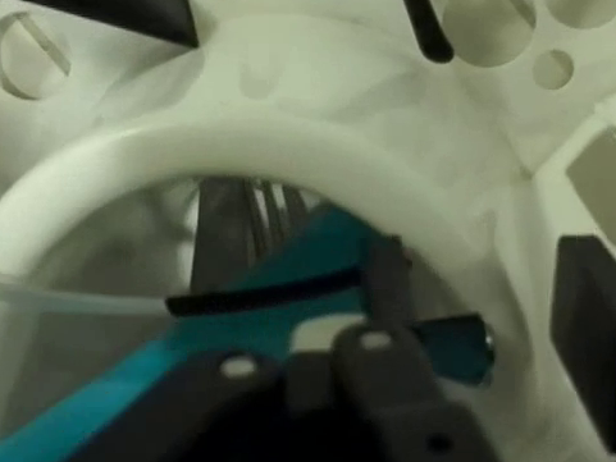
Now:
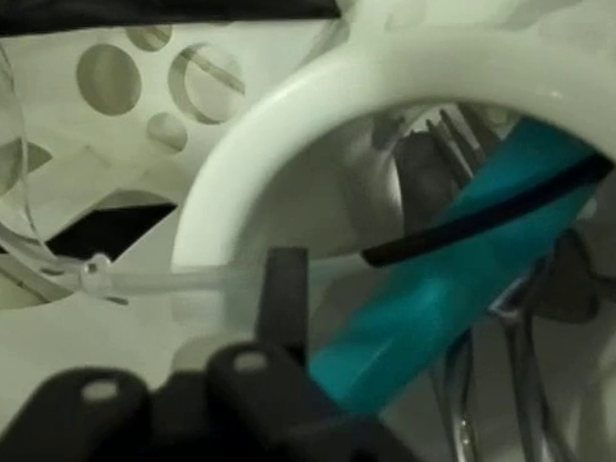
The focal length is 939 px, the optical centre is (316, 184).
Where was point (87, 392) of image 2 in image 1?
on the gripper
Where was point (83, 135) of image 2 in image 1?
out of view
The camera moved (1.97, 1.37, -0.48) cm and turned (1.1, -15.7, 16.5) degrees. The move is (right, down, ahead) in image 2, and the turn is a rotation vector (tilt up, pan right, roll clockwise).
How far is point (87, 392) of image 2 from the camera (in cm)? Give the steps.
In image 1: it moves with the camera, so can't triangulate
Depth ≈ 11.3 cm
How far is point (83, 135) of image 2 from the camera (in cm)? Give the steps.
In image 1: out of view, so can't triangulate
Depth ≈ 30.5 cm
